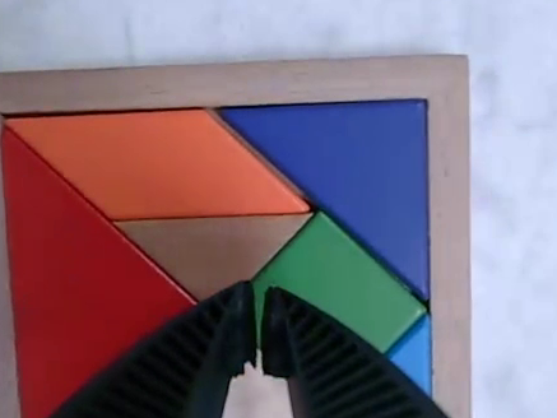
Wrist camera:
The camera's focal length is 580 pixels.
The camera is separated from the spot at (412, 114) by 133 mm.
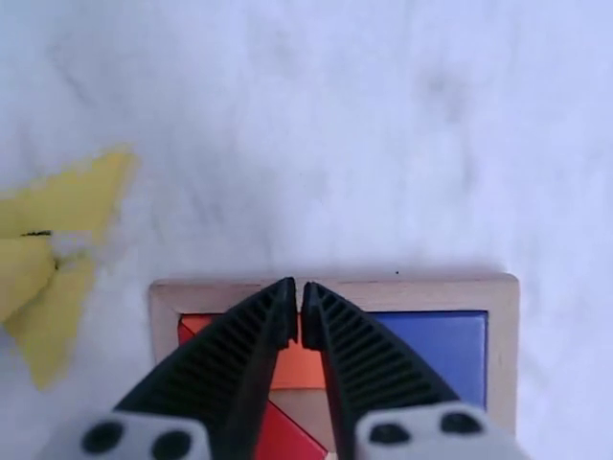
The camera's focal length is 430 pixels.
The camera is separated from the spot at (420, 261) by 142 mm.
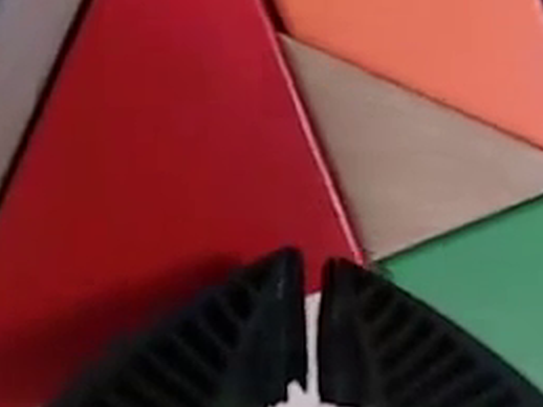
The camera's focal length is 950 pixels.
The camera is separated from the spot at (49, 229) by 131 mm.
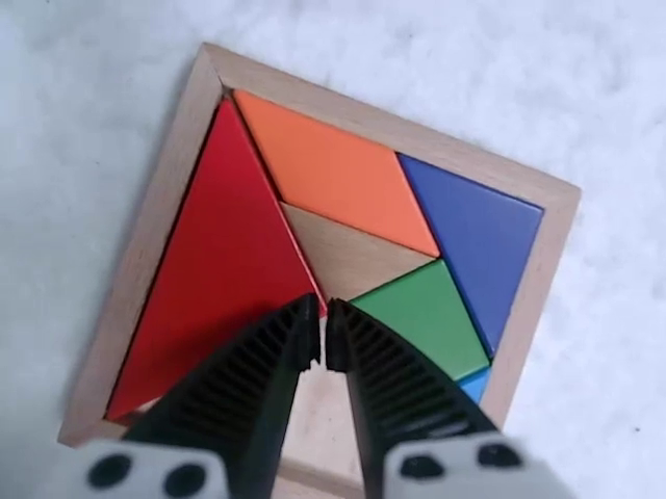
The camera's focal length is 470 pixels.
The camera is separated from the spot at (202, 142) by 135 mm.
